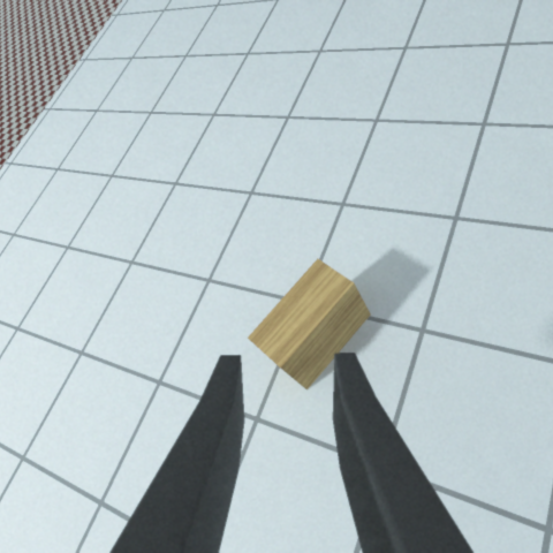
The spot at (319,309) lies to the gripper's right.
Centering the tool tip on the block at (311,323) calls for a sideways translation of 1.0 cm to the right.
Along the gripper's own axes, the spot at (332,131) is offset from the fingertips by 2.8 cm to the right, 4.1 cm up and 19.6 cm forward.
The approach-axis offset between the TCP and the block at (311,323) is 7.3 cm.
